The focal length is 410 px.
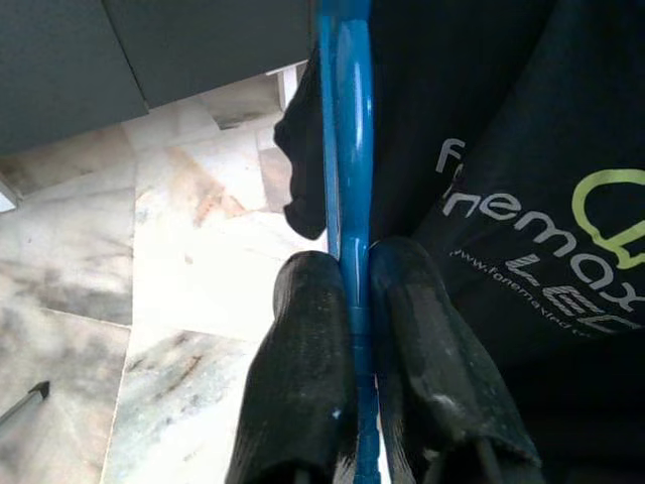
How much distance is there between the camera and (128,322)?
0.845 meters

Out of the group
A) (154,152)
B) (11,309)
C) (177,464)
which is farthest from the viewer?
(154,152)

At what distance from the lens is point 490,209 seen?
28.3 cm

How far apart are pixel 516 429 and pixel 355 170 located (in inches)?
2.25

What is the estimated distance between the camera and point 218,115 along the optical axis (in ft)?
3.743

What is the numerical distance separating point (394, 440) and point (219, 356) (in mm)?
810

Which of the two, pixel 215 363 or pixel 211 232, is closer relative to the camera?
pixel 215 363

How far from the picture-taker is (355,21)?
90 millimetres

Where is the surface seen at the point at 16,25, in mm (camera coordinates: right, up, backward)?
(-466, 325, -609)

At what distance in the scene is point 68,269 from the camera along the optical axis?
0.898 meters

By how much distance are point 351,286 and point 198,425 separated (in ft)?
2.553

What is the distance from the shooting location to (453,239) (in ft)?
1.061

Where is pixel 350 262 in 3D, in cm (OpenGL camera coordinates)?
(0.5, -0.5, -9.2)

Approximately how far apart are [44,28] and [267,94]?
2.056ft

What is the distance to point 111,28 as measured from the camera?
67.3 cm

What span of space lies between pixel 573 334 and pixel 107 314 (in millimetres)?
849

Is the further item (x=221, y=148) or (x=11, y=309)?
(x=221, y=148)

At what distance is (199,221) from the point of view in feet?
3.184

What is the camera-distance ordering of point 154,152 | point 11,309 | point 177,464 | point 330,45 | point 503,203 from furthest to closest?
point 154,152 > point 11,309 > point 177,464 > point 503,203 > point 330,45

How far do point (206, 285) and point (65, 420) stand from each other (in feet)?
1.155

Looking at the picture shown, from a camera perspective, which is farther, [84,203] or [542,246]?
[84,203]

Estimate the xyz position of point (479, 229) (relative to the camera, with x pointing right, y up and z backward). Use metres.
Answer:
(0.112, 0.010, -0.304)

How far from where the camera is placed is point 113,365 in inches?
31.56
